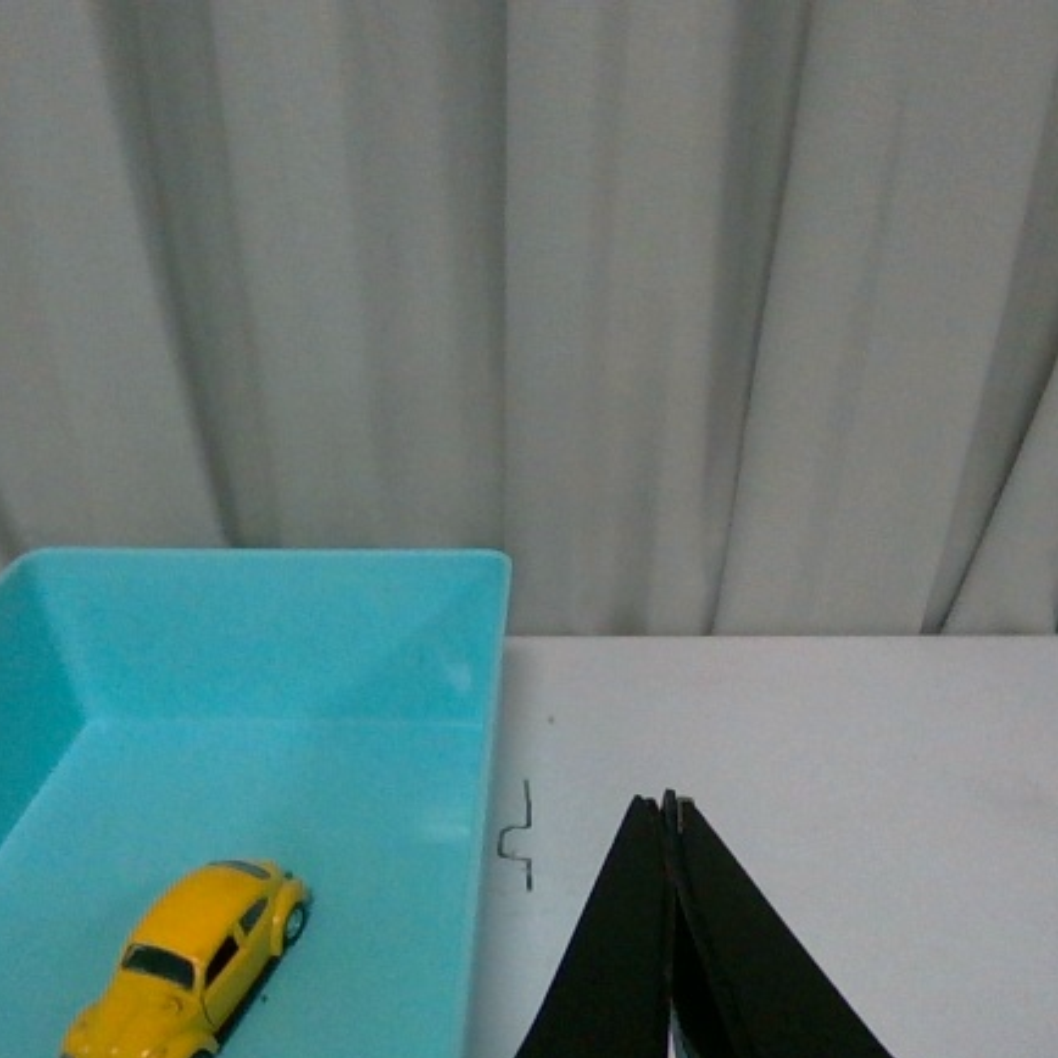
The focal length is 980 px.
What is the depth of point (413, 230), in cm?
46.6
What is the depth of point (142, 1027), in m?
0.329
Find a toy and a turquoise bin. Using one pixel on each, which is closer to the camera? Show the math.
Toy: pixel (142, 1049), depth ≈ 32.3 cm
Turquoise bin: pixel (125, 720), depth ≈ 52.6 cm
Compare the depths: 32.3 < 52.6
Closer: toy
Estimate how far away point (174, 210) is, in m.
0.470
